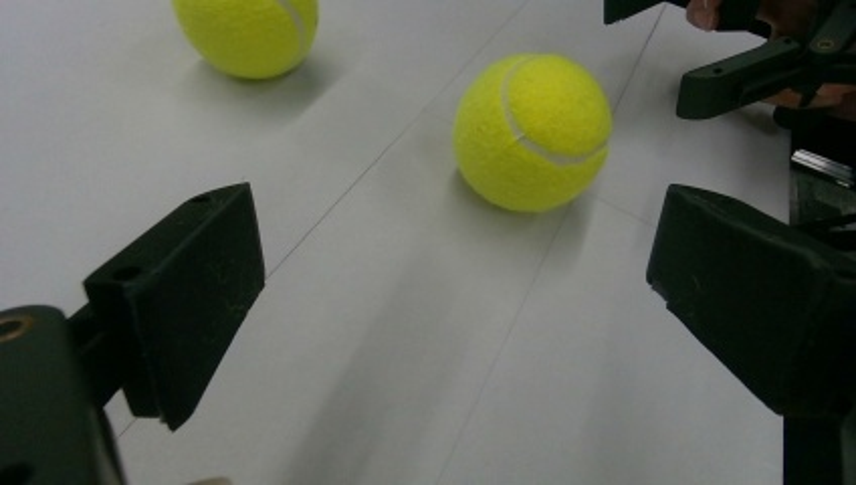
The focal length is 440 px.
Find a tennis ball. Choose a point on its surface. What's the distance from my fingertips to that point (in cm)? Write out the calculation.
Where the fingertips would meet: at (447, 223), depth ≈ 10.8 cm
Tennis ball: at (533, 120), depth ≈ 16.2 cm
Ahead = object depth − fingertip depth = 16.2 − 10.8 = 5.4 cm
Right of the fingertips ≈ 3.4 cm
Down from the fingertips ≈ -4.1 cm
Straight-line distance = √(ahead² + right² + down²) = √(5.4² + 3.4² + (-4.1)²) = 7.6 cm
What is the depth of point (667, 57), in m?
0.32
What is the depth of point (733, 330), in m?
0.07
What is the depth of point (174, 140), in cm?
20.1
